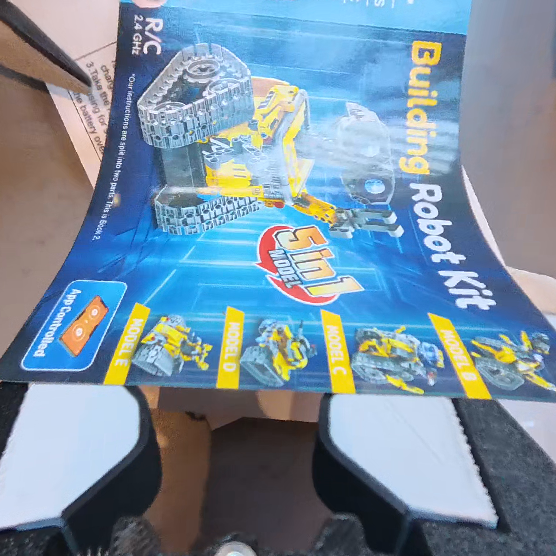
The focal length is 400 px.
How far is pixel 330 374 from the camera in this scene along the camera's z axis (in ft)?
0.281

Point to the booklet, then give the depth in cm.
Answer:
(279, 165), 14.9 cm

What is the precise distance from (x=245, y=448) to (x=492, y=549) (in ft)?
0.365

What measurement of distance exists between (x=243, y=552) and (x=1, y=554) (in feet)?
0.111

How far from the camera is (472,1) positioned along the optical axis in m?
0.173

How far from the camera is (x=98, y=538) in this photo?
0.197 feet

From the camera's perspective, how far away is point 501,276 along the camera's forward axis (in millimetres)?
120

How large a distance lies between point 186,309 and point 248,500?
0.101 meters

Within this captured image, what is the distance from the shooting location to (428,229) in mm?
139

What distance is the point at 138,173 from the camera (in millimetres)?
142

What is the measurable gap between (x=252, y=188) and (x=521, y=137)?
109mm

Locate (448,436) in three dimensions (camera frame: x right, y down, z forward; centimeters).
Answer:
(3.1, 3.0, 7.5)

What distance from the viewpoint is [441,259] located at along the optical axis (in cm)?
12.5

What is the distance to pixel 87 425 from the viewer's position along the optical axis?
70mm

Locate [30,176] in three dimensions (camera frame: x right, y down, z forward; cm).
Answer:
(-9.8, -3.9, 15.4)
